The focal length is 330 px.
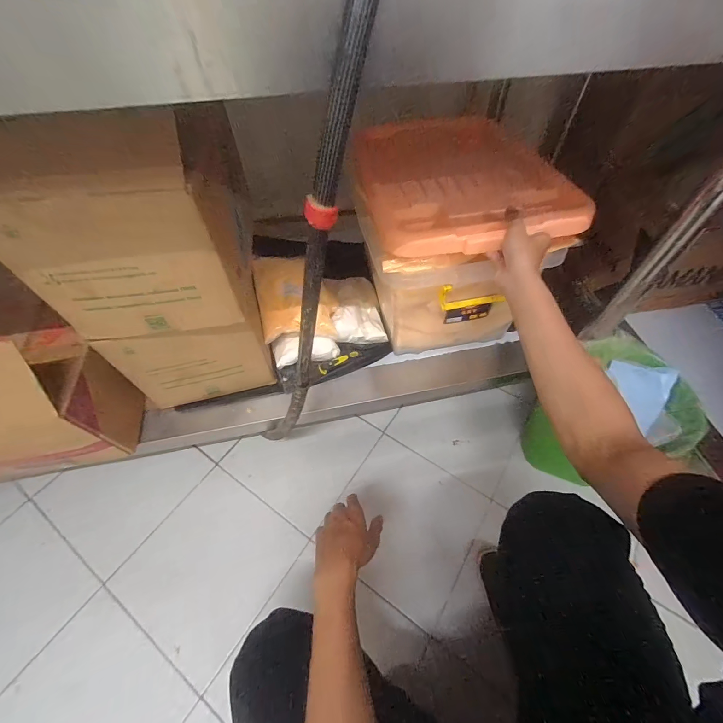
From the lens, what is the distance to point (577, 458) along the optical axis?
390mm

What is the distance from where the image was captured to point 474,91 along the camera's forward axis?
75.0 centimetres

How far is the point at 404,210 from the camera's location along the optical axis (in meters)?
0.587

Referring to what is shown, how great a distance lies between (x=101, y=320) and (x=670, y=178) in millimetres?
1100

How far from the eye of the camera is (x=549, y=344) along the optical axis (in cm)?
43.1

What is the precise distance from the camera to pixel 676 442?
0.602 meters

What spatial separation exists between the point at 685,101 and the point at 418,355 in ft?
2.337

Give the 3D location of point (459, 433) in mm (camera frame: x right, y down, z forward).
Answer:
(265, 195, 876)

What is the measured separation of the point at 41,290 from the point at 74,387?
18.3cm

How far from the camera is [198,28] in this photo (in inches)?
21.93

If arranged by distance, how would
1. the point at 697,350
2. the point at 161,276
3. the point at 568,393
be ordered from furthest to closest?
1. the point at 697,350
2. the point at 161,276
3. the point at 568,393

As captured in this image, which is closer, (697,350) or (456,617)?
(456,617)

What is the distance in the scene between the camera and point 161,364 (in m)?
0.611

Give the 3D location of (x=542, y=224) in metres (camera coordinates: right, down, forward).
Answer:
(0.290, -0.218, 0.525)

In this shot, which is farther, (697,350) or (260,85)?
(697,350)

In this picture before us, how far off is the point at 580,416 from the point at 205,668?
30.99 inches

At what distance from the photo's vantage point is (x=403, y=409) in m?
0.910

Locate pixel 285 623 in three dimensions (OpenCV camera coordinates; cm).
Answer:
(-9.9, 34.5, 43.2)

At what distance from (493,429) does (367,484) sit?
1.183ft

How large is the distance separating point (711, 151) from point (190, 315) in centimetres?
98.6

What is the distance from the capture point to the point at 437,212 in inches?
23.20

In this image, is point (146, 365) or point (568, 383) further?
point (146, 365)

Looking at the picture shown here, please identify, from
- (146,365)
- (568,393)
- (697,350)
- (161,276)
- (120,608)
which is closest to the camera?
(568,393)
